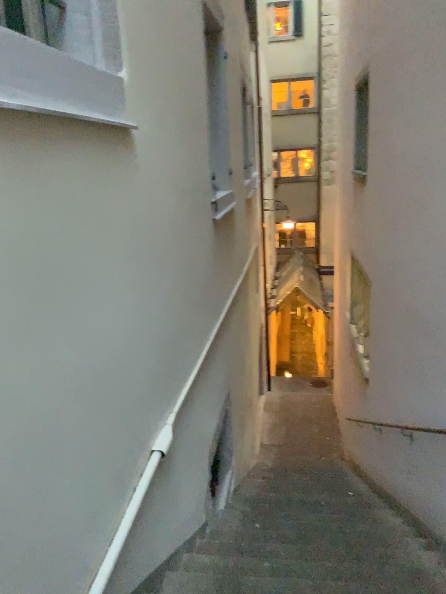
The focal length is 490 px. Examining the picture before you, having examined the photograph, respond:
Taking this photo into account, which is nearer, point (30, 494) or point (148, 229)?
point (30, 494)

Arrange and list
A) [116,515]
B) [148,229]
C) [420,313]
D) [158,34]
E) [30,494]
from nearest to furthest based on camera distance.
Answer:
1. [30,494]
2. [116,515]
3. [148,229]
4. [158,34]
5. [420,313]

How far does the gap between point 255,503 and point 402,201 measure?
285 cm

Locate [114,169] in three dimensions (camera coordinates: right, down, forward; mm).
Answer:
(-435, -487, 1980)

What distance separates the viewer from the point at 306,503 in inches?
169

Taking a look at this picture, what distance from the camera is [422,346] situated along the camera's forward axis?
3.70 metres

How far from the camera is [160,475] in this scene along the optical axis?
2.66m

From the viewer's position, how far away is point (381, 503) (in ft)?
14.3

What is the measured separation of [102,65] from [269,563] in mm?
2779

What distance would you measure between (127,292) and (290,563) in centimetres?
195

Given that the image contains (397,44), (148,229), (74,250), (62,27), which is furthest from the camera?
(397,44)

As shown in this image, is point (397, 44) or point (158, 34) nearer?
point (158, 34)

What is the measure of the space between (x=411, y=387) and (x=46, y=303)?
3314 mm

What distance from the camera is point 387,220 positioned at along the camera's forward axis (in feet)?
14.4

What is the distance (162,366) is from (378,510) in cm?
261

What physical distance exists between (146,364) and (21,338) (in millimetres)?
1154

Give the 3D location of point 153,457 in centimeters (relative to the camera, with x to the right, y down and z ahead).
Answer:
(-34, 84, 247)

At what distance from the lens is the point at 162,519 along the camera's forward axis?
269cm

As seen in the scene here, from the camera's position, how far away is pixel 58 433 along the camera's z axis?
58.9 inches

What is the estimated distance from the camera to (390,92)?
13.9 ft

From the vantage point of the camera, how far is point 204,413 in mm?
3760

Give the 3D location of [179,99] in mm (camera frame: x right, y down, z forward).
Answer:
(-274, -1213, 3131)

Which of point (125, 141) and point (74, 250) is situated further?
point (125, 141)
